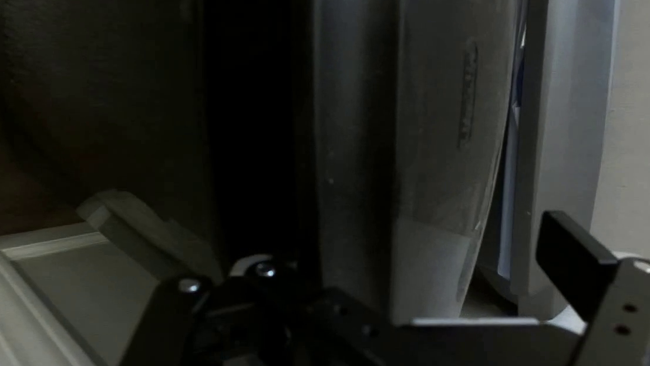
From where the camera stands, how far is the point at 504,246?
0.447 metres

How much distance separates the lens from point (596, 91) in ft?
1.640

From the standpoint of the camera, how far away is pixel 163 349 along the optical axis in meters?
0.087

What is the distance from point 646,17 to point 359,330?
2.240 ft

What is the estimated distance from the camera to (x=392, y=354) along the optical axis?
7.6cm

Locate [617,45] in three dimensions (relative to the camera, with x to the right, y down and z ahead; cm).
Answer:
(40.8, -19.1, 58.3)

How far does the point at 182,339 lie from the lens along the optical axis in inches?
3.54

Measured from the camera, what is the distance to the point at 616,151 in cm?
60.2

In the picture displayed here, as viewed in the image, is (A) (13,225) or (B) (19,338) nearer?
(B) (19,338)

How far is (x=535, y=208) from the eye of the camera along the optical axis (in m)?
0.418

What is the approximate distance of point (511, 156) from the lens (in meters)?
0.426

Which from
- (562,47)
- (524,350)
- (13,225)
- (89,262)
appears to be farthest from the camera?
(13,225)

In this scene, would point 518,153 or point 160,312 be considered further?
point 518,153

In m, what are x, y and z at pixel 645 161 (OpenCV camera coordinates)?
(0.447, -0.030, 0.581)

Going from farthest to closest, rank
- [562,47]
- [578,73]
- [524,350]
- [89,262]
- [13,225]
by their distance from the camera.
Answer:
[13,225] > [89,262] > [578,73] > [562,47] > [524,350]

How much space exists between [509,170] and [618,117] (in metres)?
0.295

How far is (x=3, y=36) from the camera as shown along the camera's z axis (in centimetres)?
51.3

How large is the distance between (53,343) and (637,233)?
2.379 ft

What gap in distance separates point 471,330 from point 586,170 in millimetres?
507

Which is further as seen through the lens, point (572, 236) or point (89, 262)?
point (89, 262)

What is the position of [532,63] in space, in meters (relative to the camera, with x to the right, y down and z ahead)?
(0.195, -0.113, 0.397)

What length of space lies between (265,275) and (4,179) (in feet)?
2.133

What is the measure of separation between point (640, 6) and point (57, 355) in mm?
781
